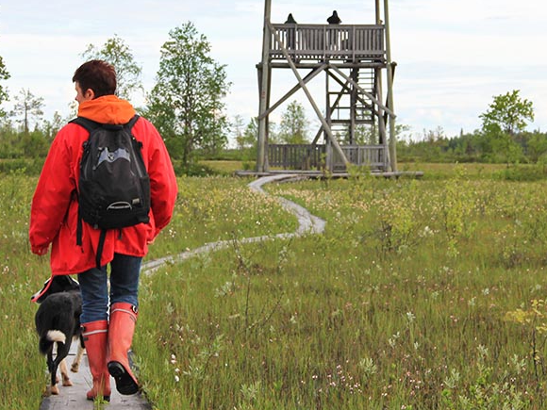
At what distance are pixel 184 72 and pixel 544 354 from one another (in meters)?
41.2

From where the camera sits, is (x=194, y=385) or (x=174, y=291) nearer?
(x=194, y=385)

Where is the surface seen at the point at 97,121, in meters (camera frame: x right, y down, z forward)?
(-1.17, -0.56, 5.73)

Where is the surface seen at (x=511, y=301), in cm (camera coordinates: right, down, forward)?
(257, 104, 912)

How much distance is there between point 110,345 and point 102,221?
2.91 feet

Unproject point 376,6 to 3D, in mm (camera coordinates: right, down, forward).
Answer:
(4784, -9214, 39243)

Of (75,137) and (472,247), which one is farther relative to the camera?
(472,247)

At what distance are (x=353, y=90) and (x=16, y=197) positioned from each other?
20.6m

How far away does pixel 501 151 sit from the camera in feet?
186

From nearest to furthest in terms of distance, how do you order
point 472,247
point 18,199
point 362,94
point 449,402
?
point 449,402 < point 472,247 < point 18,199 < point 362,94

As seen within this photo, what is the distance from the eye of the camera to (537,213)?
18.9m

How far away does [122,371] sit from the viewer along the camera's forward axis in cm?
567

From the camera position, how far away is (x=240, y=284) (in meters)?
10.3

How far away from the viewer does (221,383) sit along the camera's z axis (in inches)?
243

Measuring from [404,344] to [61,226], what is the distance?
10.0 feet

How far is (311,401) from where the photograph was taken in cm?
573

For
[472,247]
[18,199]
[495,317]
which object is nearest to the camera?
[495,317]

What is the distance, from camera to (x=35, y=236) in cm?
590

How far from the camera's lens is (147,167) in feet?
19.9

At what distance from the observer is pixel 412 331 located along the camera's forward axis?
7.59 meters

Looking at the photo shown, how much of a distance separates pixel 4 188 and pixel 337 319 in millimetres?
17867

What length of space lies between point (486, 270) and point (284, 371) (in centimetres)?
554

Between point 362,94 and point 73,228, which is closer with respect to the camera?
point 73,228
